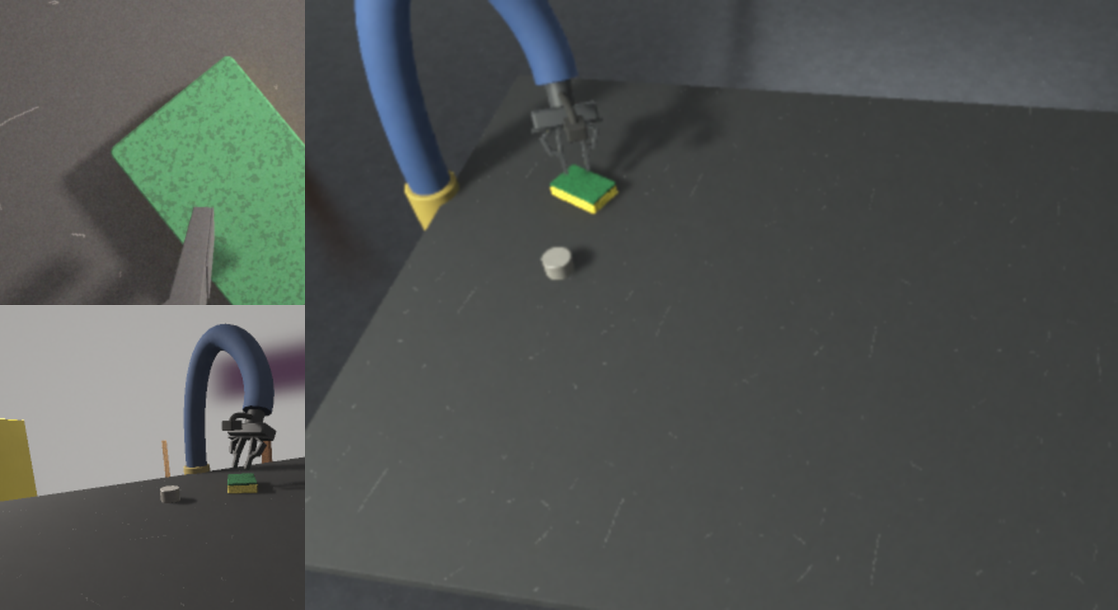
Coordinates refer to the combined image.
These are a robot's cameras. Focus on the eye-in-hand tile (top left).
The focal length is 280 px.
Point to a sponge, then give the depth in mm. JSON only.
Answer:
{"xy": [244, 187], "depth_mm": 115}

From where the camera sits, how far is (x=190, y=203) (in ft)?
0.40

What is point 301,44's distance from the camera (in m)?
0.12

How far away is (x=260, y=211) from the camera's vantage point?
11.4 cm

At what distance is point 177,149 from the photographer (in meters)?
0.12

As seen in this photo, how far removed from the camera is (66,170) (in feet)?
0.53

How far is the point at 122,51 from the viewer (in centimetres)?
14.8
